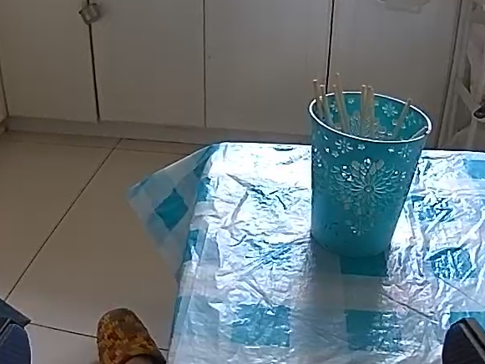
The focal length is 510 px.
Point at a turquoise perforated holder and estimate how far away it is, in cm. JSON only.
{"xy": [366, 179], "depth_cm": 53.5}
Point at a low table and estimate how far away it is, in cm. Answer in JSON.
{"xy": [402, 345], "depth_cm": 47.4}
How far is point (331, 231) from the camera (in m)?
0.59
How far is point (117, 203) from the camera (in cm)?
146.4
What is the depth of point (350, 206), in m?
0.56
